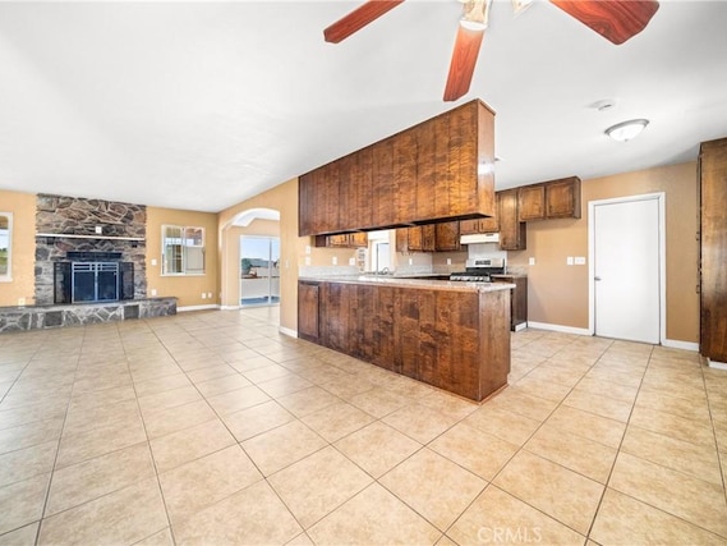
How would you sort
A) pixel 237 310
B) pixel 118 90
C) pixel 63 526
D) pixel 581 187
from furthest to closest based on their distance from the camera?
pixel 237 310
pixel 581 187
pixel 118 90
pixel 63 526

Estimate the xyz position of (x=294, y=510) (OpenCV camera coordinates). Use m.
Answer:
(-0.32, 1.11, 1.42)

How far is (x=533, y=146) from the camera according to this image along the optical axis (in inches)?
136

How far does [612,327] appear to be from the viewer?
4.50m

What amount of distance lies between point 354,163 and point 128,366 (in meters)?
3.52

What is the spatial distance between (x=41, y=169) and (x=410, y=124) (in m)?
5.26

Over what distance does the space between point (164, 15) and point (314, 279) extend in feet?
10.1

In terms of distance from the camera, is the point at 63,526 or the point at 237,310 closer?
the point at 63,526

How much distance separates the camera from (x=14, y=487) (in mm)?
1593

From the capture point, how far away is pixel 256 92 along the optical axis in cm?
242

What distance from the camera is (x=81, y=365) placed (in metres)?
3.50

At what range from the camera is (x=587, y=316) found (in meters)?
4.70

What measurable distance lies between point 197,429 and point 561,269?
5.41 metres

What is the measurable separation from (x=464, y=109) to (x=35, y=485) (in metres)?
3.73

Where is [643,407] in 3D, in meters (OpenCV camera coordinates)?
(2.24, 1.07, 2.36)

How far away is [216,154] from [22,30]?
1.97 m

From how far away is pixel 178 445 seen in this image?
1.95 meters

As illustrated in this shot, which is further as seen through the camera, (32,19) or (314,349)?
(314,349)

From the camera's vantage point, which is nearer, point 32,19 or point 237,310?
point 32,19

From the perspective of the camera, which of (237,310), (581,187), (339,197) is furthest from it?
(237,310)

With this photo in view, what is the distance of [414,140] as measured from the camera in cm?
299

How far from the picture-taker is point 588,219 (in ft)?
15.3

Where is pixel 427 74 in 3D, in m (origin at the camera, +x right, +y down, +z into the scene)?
(0.47, -1.43, 2.17)
